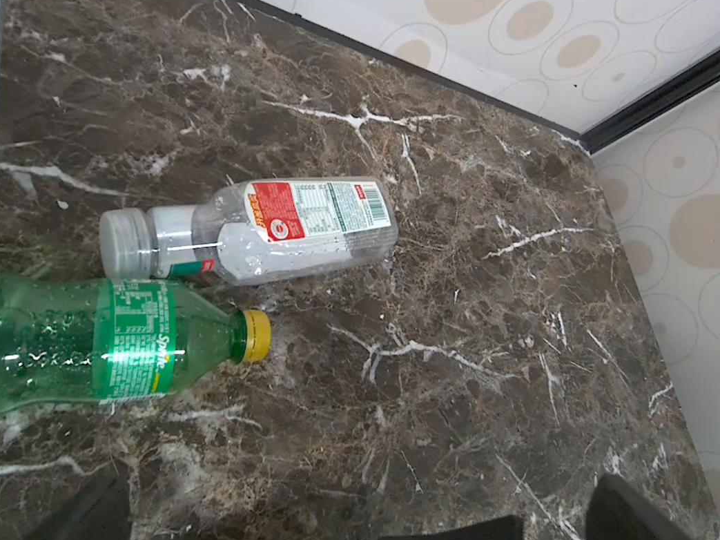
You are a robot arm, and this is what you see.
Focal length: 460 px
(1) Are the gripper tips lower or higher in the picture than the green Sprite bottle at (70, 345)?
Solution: Lower
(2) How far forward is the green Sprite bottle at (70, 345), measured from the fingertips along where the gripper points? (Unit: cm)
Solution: 11.0 cm
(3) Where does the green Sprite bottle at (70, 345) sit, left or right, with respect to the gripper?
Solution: Left
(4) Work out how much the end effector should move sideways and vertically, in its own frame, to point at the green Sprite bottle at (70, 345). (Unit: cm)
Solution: Left 13.3 cm, down 5.1 cm
